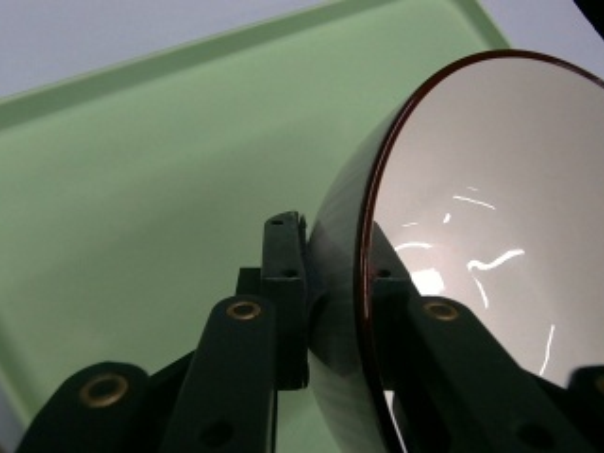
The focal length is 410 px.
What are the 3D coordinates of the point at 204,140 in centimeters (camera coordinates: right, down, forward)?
(-5.0, -4.4, 20.7)

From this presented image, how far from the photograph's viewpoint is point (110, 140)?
18.6 centimetres

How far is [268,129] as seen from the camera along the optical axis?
0.737ft

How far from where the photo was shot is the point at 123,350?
162mm

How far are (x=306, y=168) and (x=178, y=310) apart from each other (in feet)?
0.336

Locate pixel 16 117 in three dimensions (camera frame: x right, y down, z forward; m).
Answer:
(-0.123, -0.047, 0.168)

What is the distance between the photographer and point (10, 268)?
154 millimetres

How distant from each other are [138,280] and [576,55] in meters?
0.424

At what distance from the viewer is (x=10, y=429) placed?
139mm

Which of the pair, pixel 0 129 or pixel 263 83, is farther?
pixel 263 83

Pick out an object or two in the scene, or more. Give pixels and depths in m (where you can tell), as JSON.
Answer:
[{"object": "bowl", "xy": [518, 234]}, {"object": "tray", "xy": [112, 189], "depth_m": 0.179}]

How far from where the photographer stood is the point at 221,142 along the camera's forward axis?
0.210m

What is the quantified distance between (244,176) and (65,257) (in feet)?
0.298

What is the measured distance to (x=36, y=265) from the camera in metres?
0.158

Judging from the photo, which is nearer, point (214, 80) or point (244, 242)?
point (244, 242)

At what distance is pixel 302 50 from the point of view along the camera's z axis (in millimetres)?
254

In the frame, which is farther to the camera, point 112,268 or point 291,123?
point 291,123

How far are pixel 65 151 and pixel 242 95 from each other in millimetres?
96
